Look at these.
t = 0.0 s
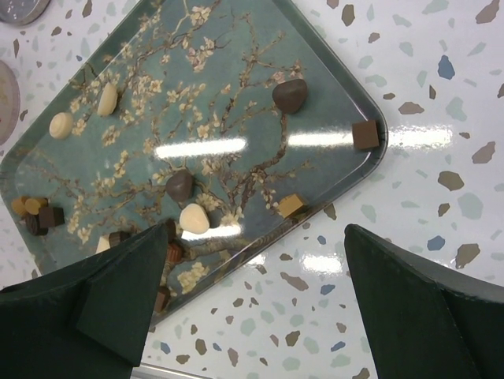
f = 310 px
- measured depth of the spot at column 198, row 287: 0.344 meters
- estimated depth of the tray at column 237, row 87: 0.326 meters
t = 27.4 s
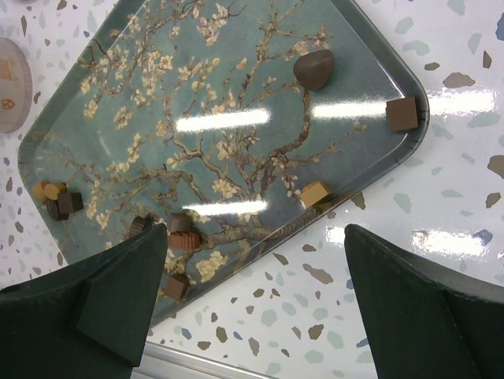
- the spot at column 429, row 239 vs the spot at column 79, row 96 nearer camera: the spot at column 429, row 239
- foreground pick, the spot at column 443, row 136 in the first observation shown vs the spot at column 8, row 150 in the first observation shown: the spot at column 443, row 136 in the first observation shown
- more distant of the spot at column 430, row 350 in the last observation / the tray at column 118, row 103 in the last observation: the tray at column 118, row 103 in the last observation
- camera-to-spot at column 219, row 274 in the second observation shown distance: 0.332 meters
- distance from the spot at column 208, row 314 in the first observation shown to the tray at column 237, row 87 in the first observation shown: 0.253 meters
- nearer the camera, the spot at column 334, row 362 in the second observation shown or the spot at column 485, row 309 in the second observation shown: the spot at column 485, row 309 in the second observation shown
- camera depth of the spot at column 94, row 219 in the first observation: 0.392 meters
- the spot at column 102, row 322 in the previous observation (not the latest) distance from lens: 0.089 meters
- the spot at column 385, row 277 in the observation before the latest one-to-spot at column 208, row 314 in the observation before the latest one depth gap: 0.251 meters
